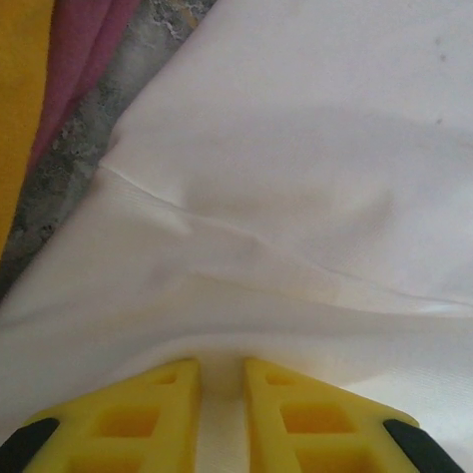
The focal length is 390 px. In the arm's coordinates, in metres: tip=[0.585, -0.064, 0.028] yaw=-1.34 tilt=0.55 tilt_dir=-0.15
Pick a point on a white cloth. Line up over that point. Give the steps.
White cloth: at (306, 204)
Going straight down, the gripper lands at: (217, 376)
Offset right in the image ≈ 0.023 m
Offset up in the image ≈ 0.043 m
Image right, in the arm's axes = (cos(yaw), sin(yaw)) = (cos(-1.34), sin(-1.34)) = (0.229, -0.973)
Image up, in the arm's axes = (-sin(yaw), cos(yaw)) = (0.973, 0.229)
Move = offset right × image right + offset up × image up = 0.023 × (0.229, -0.973) + 0.043 × (0.973, 0.229) = (0.047, -0.013) m
Target = tip + move = (0.585, -0.064) + (0.047, -0.013) = (0.632, -0.077) m
Distance to move = √(0.047² + (-0.013)²) = 0.049 m
Lined up before moving (within 0.02 m)? 0.049 ≥ 0.02, so no
